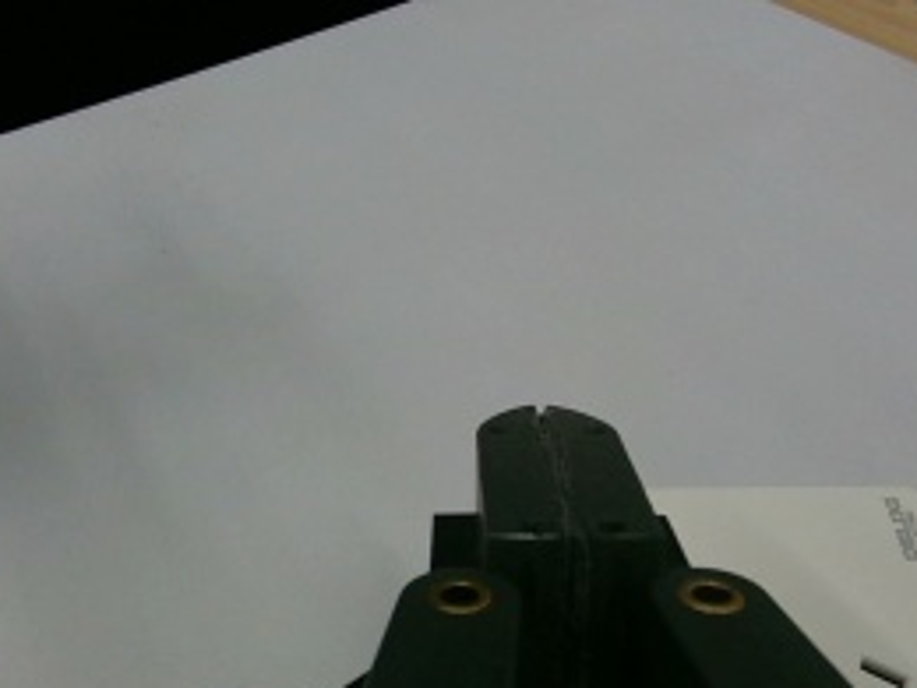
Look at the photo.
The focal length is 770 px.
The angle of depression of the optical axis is 44 degrees.
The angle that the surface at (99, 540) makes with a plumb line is 90 degrees.
